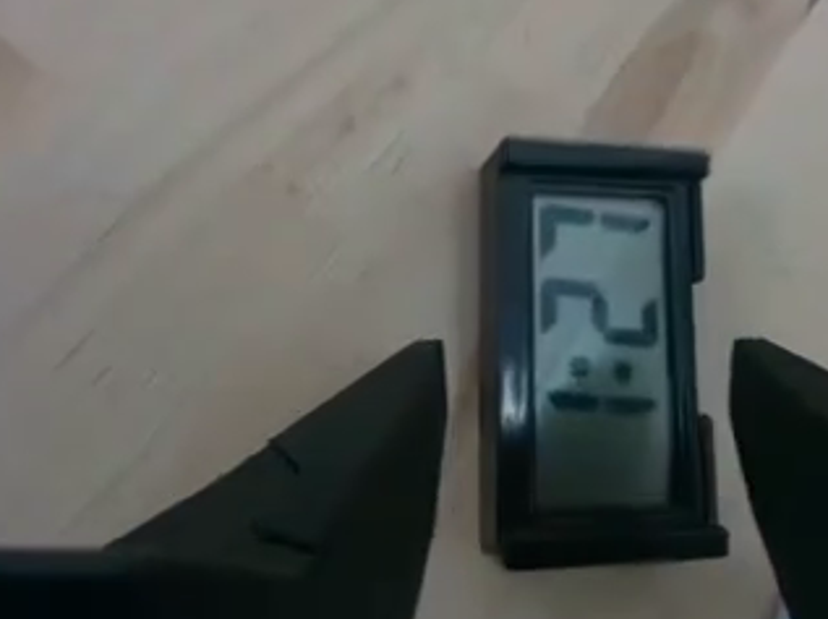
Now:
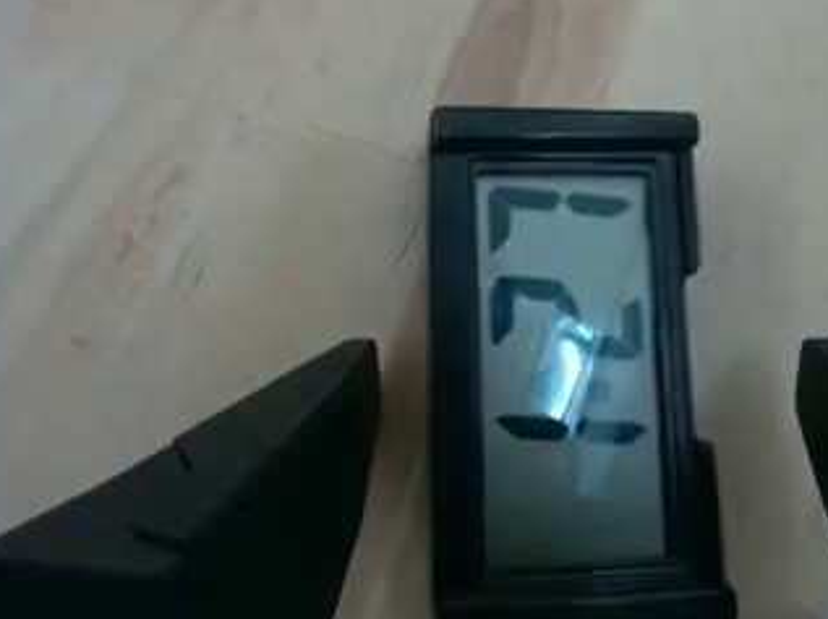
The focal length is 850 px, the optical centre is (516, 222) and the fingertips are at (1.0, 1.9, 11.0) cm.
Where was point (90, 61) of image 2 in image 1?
out of view
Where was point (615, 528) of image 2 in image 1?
[632, 480]
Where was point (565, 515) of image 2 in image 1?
[594, 469]
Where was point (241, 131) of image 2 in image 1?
[454, 65]
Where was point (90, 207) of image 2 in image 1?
[324, 88]
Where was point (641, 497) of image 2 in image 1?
[653, 457]
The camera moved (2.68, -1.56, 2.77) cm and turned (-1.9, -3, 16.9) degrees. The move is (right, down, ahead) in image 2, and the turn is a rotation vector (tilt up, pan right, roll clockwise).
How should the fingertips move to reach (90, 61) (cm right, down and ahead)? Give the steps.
Same point in image 1: out of view, so can't triangulate
Depth: about 11.5 cm
Right of the camera = (x - centre x) * depth / focal length = (90 - 516) * 11.5 / 850 = -5.8 cm
Down from the camera = (y - centre y) * depth / focal length = (61 - 222) * 11.5 / 850 = -2.2 cm
Offset = (right, down, depth) - fingertips = (-5.8, -2.2, 11.5) - (1.0, 1.9, 11.0) = (-6.8, -4.1, 0.5) cm
Would closing now pinch that exact spot? no
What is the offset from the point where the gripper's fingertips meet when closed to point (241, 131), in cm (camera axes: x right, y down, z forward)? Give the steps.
Same point in image 1: (454, 65)
Lens distortion: small
Without the rotation = (454, 65) rotated by (1.9, 3, -16.9) degrees = (451, 55)
Shift in x = 451 - 241 = 210 px
Pixels from centre = 451 - 516 = -65 px
Depth = (focal length * move right - pixels from centre * move ahead) / shift = (850 * 2.68 - (-65) * 2.77) / 210 = (2278 - (-180.05)) / 210 = 2458.05 / 210 = 11.7 cm
Right of the camera = (x - centre x) * depth / focal length = (241 - 516) * 11.7 / 850 = -3.8 cm
Down from the camera = (y - centre y) * depth / focal length = (131 - 222) * 11.7 / 850 = -1.3 cm
Offset = (right, down, depth) - fingertips = (-3.8, -1.3, 11.7) - (1.0, 1.9, 11.0) = (-4.8, -3.2, 0.7) cm
Would closing now pinch that exact spot? no
